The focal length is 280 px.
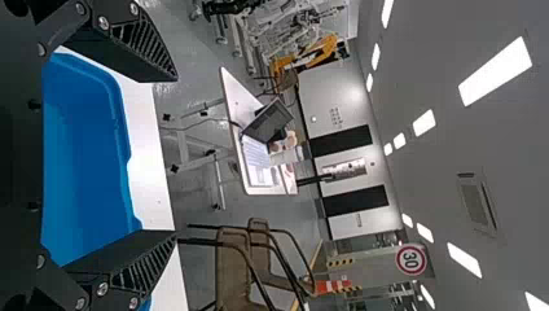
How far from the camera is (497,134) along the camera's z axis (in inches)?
116.18

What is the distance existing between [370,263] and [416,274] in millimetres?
3332

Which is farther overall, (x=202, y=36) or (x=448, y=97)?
(x=448, y=97)

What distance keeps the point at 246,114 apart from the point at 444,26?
10.758 feet

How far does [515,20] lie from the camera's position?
7.538ft

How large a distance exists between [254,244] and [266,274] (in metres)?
0.343

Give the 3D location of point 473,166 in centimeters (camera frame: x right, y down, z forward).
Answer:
(254.2, 16.1, 364.9)

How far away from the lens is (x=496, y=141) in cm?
302.0

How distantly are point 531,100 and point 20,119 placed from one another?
323.7cm

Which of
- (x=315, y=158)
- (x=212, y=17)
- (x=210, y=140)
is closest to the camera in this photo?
(x=210, y=140)

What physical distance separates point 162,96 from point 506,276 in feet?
14.543

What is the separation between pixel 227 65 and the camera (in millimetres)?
3656

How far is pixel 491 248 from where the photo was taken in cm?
372.7

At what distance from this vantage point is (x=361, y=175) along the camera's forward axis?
8637mm

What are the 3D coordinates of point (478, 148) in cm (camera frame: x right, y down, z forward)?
(244.7, -7.1, 342.1)

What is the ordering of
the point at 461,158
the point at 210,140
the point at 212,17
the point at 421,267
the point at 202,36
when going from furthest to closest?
the point at 421,267
the point at 461,158
the point at 212,17
the point at 202,36
the point at 210,140

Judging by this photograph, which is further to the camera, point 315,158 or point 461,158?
point 315,158

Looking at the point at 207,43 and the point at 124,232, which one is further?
the point at 207,43

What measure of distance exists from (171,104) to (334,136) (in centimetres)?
676.7

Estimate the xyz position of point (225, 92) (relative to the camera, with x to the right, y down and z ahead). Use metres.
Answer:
(-0.235, -0.273, 1.247)

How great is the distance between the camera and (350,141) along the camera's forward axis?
27.539ft

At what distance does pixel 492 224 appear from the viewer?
343.0 cm

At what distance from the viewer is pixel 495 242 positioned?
3581 millimetres
